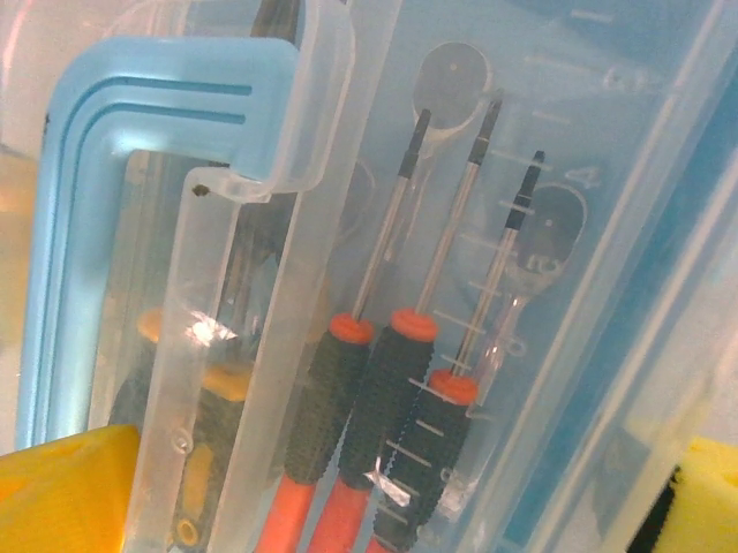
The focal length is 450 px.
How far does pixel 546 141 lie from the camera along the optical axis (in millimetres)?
159

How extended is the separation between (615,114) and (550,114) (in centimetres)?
2.0

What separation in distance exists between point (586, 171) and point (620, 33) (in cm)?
4.4

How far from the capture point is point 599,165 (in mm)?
152

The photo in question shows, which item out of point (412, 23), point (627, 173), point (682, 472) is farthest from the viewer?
point (412, 23)

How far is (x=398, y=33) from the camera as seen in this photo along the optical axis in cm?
17.6

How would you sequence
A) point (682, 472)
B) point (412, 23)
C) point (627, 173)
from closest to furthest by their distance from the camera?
point (682, 472), point (627, 173), point (412, 23)

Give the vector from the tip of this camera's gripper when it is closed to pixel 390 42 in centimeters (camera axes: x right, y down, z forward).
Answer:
(0.9, -12.8, 8.5)

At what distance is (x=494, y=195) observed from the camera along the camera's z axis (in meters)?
0.167

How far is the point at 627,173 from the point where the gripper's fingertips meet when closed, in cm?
12.3

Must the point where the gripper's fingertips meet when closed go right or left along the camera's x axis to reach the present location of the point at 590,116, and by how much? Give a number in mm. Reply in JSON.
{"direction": "right", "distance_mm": 75}

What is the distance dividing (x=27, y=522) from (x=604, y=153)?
0.567 ft

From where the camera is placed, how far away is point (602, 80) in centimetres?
14.9

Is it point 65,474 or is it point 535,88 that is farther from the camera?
point 535,88

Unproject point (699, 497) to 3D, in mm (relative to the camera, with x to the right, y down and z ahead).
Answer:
(49, 32, 65)

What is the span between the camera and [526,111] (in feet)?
0.526

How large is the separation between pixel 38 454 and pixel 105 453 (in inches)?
0.41

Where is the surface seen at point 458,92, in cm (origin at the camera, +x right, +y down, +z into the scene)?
(3.6, -7.0, 17.0)

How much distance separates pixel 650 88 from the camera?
0.144 metres

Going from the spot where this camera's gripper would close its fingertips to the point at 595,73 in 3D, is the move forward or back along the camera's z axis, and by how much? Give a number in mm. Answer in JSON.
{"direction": "forward", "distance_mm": 57}

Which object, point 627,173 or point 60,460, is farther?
point 627,173

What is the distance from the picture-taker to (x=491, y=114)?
0.166 metres

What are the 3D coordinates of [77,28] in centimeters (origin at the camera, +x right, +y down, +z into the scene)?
(-16.0, -14.0, 25.2)

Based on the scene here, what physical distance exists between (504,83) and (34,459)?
171 millimetres

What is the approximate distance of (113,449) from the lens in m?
0.082

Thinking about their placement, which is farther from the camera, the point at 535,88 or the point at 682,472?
the point at 535,88

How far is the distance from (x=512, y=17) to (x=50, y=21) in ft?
0.856
